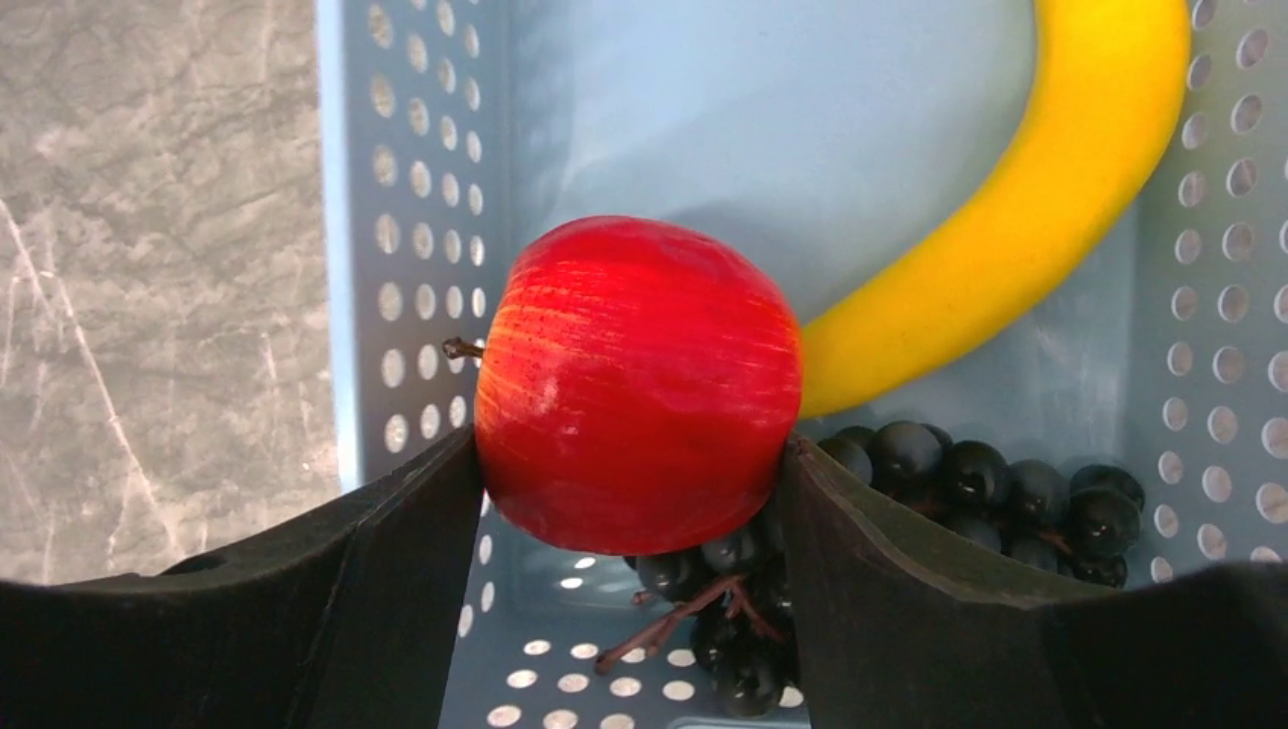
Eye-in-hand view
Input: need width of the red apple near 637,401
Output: approximately 6.3 centimetres
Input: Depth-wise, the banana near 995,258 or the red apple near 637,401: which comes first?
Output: the red apple
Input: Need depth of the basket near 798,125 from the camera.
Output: approximately 19.8 centimetres
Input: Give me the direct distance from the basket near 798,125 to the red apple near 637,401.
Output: approximately 12.0 centimetres
